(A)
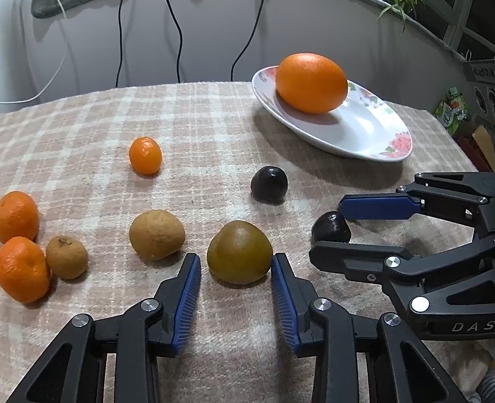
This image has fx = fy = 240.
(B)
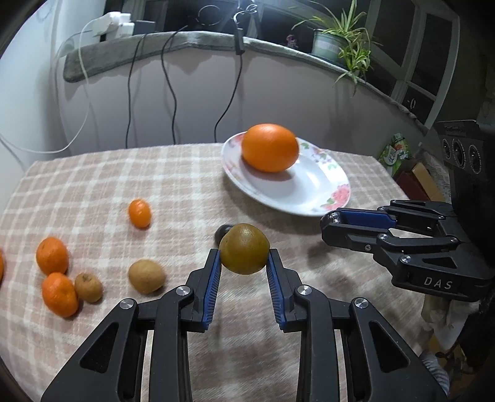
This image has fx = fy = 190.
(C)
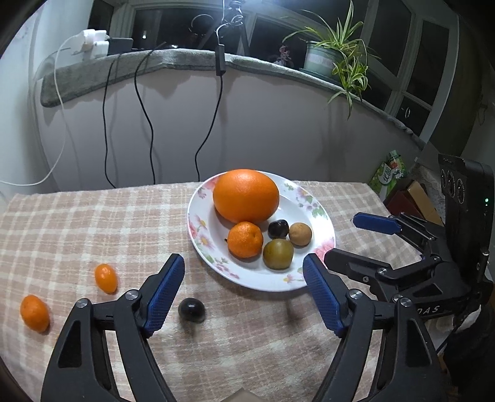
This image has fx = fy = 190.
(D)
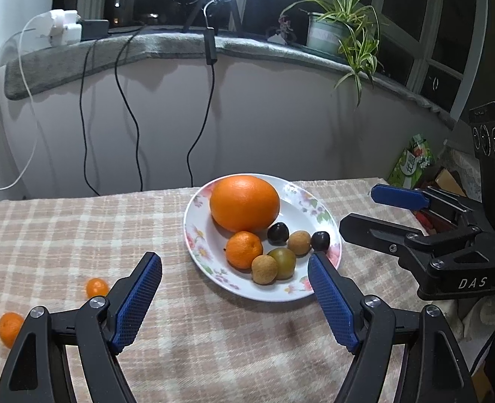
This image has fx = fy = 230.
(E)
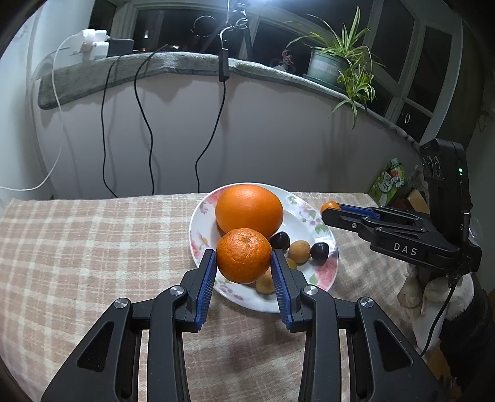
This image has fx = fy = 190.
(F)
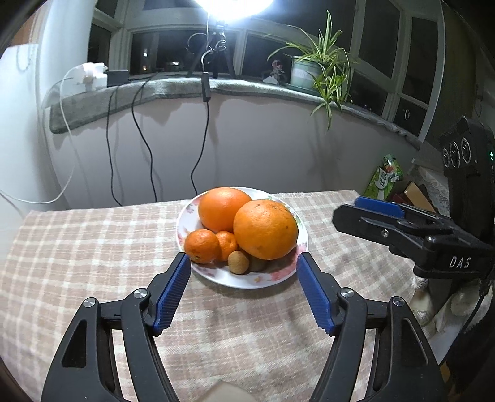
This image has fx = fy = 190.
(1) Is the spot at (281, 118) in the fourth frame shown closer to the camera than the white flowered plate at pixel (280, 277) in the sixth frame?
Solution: Nope.
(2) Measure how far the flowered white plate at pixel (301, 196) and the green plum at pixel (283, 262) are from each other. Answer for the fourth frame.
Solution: 113 mm.
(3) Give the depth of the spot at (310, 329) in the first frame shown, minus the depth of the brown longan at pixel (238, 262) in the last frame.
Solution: -132 mm.
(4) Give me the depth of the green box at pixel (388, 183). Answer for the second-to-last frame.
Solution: 637 mm.
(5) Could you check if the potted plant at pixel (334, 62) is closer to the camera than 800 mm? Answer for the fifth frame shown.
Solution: Yep.
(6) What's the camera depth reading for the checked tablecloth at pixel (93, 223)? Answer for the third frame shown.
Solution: 185 mm.
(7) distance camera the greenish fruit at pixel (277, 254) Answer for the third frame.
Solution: 183 mm.
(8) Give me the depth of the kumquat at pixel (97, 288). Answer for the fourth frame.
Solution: 166 mm.
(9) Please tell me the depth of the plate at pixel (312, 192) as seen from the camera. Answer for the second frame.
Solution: 247 mm.
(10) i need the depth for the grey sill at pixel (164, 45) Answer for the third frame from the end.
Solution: 299 mm.
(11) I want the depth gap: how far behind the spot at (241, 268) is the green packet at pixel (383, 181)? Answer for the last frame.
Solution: 452 mm.
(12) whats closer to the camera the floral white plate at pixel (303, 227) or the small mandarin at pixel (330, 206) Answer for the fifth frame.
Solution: The small mandarin.
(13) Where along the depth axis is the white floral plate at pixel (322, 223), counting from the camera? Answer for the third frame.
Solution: 233 mm.
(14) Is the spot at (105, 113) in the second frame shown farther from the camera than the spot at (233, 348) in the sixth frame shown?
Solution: Yep.
